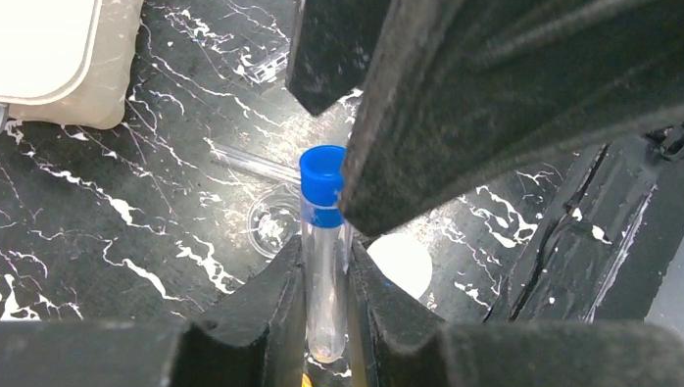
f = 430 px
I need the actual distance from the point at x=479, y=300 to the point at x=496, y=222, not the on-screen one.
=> 8.0 cm
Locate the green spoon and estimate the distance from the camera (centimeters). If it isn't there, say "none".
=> none
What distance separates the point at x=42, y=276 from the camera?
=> 36.5 cm
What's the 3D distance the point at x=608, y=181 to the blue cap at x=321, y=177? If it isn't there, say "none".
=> 47.8 cm
